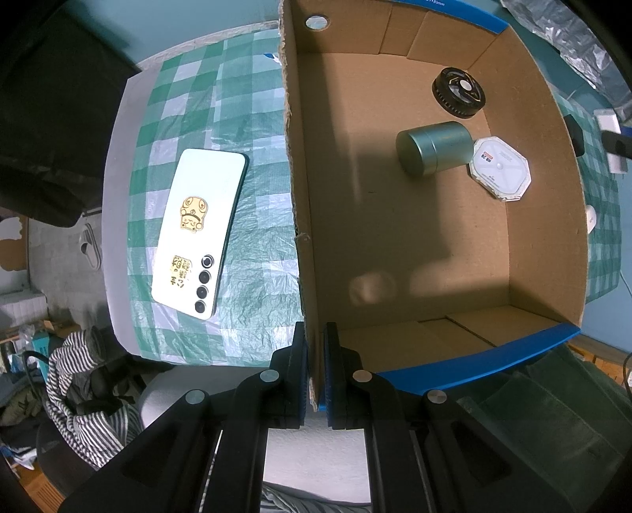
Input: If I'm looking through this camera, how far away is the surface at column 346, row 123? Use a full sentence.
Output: The surface at column 346, row 123 lies at roughly 19.7 centimetres from the camera.
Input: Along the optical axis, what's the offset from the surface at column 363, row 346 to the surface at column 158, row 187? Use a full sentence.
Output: Seen from the camera, the surface at column 158, row 187 lies further off than the surface at column 363, row 346 by about 3.7 centimetres.
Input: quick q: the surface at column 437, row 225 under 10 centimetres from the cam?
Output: no
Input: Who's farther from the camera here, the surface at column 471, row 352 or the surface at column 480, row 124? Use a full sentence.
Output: Of the surface at column 471, row 352 and the surface at column 480, row 124, the camera is farther from the surface at column 480, row 124.
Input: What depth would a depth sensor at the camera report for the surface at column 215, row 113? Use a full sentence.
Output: By my estimate, the surface at column 215, row 113 is 19.8 centimetres from the camera.
